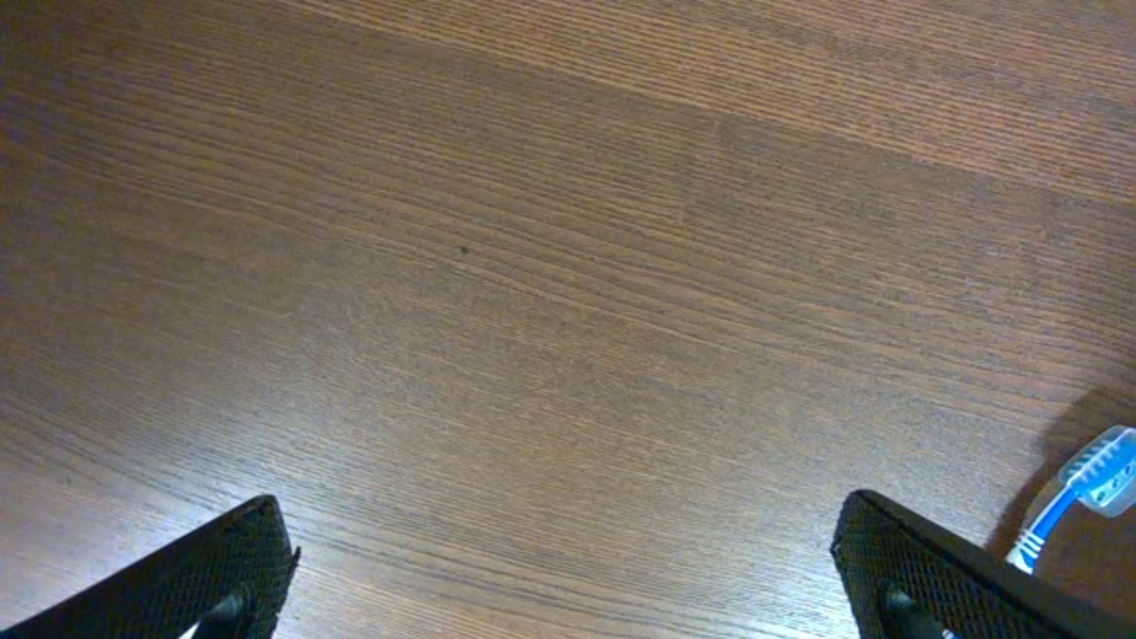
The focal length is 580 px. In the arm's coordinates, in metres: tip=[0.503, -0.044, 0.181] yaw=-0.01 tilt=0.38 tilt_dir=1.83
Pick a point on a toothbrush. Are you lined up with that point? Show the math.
Toothbrush: pixel (1097, 473)
Going straight down, the gripper lands at: (609, 355)
Offset right in the image ~ 0.215 m
Offset up in the image ~ -0.045 m
Image right, in the arm's axes = (cos(yaw), sin(yaw)) = (cos(-0.01), sin(-0.01)) = (1.000, -0.010)
Image up, in the arm's axes = (-sin(yaw), cos(yaw)) = (0.010, 1.000)
Move = offset right * image right + offset up * image up = 0.215 * (1.000, -0.010) + (-0.045) * (0.010, 1.000) = (0.215, -0.047) m
Goal = tip + move = (0.503, -0.044) + (0.215, -0.047) = (0.718, -0.091) m
Length of the move = sqrt(0.215**2 + (-0.047)**2) = 0.220 m
Lined up (within 0.02 m)? 0.220 >= 0.02, so no
